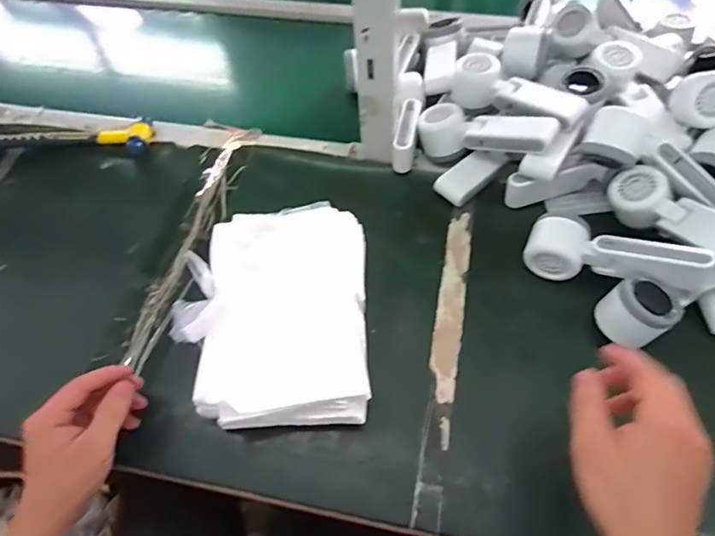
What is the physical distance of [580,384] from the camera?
0.343 metres

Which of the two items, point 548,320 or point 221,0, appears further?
point 221,0

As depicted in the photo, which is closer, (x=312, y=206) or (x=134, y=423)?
(x=134, y=423)

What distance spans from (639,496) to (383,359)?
0.249m

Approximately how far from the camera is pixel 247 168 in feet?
2.028

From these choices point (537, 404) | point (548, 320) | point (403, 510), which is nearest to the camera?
point (403, 510)

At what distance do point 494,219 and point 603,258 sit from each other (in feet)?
0.438

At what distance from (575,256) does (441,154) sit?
0.212 m

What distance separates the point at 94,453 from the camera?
39.2 cm

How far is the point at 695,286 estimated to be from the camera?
0.445 metres

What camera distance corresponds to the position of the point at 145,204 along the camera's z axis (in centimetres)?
61.2

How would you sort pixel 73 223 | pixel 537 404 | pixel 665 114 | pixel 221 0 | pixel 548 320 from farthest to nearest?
pixel 221 0, pixel 73 223, pixel 665 114, pixel 548 320, pixel 537 404

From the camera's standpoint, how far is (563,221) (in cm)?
50.2

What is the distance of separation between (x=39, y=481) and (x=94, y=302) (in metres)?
0.222

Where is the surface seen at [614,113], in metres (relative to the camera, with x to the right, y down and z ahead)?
(0.273, -0.164, 0.502)

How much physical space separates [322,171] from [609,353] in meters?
0.385

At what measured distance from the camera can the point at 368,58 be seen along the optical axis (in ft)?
1.643

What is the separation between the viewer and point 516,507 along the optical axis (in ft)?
1.337

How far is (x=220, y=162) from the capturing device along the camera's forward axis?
0.641 metres

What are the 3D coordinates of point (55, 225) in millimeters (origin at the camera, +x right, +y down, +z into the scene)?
(-374, -52, 608)

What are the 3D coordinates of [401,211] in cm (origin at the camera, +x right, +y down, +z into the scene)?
(5.3, -6.8, 57.8)

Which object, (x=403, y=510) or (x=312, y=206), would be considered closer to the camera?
(x=403, y=510)

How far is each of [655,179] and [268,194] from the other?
432 millimetres
